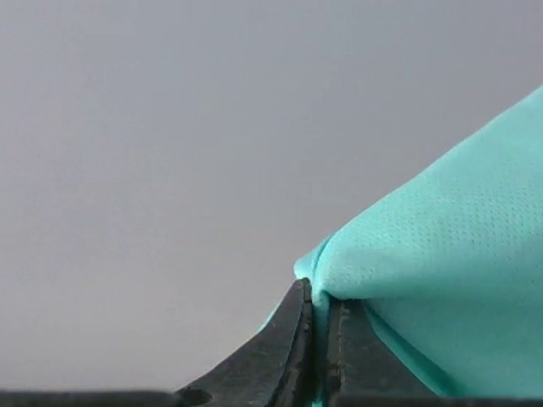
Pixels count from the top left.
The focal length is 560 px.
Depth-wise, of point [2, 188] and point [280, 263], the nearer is point [2, 188].
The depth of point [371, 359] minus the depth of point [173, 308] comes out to -61.4 cm.
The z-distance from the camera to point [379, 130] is 46.1 cm.
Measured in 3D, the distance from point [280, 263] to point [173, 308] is 16.3 cm.
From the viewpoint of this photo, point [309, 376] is 8.4 cm away.
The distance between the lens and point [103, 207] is 53.8 cm.
